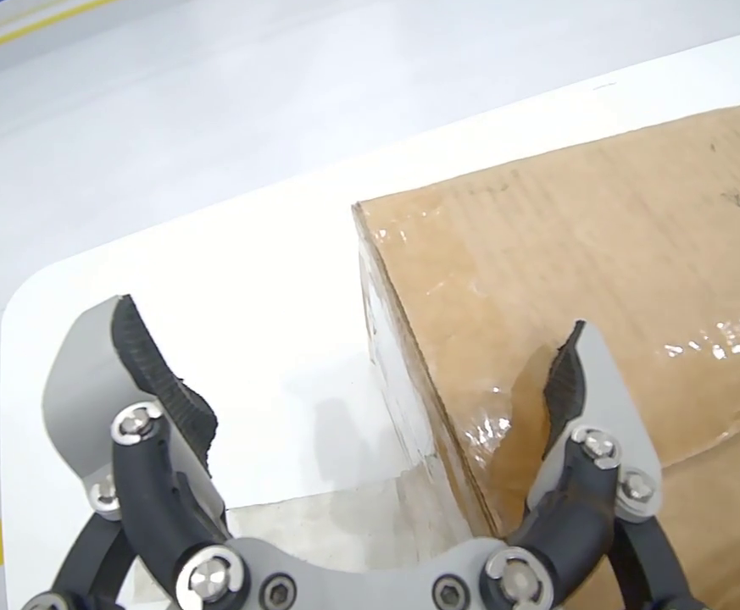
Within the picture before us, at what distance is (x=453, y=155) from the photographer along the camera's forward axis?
1.289ft

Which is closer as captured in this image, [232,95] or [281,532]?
[281,532]

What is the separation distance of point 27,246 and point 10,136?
2.016 ft

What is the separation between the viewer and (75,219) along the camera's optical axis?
1.237 metres

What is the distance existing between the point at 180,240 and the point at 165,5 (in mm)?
2191

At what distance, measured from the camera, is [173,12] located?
1822 millimetres

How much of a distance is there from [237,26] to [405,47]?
75.3cm

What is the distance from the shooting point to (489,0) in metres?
1.733

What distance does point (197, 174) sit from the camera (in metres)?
1.297

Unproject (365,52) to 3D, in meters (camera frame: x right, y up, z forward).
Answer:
(-0.016, 0.985, 1.574)

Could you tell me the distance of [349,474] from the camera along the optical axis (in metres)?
0.263

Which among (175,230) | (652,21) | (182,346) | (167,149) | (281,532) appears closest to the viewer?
(281,532)

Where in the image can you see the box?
[642, 235]

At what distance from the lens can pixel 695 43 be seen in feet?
5.093

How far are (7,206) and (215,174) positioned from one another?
2.376 feet

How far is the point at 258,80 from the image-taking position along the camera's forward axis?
152.1cm

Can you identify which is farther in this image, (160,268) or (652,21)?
(652,21)

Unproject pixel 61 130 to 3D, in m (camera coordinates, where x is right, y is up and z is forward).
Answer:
(-1.152, 0.652, 1.450)
